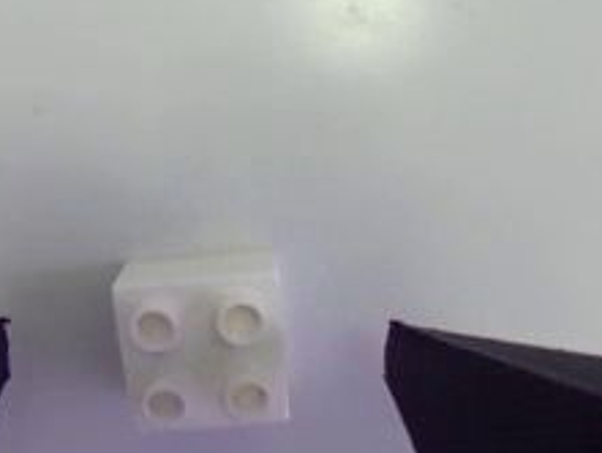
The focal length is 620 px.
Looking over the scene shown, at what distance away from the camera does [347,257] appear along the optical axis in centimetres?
13.4

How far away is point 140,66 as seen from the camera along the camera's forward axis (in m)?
0.120

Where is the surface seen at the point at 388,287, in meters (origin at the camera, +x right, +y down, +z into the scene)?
(0.019, 0.014, 0.136)

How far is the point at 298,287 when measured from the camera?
5.27 inches

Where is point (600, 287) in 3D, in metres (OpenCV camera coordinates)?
(0.076, 0.016, 0.144)

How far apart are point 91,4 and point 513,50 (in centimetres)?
9.2

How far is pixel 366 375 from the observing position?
140mm

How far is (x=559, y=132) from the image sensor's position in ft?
0.441

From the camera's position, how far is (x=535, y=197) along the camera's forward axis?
13.7cm

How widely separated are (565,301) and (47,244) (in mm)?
122

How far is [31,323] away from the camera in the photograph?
12.8 cm

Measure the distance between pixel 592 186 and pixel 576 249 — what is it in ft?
0.050

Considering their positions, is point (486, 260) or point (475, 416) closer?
point (475, 416)

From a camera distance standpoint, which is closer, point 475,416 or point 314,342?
point 475,416

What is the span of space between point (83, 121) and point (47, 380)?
60mm

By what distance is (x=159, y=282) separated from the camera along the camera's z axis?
112 mm

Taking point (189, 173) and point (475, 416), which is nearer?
point (475, 416)

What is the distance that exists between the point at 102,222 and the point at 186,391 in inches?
1.57

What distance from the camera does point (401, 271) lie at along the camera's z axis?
136mm

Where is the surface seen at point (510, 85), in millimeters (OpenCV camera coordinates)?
(47, -30, 131)

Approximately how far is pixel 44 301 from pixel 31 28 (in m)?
0.059
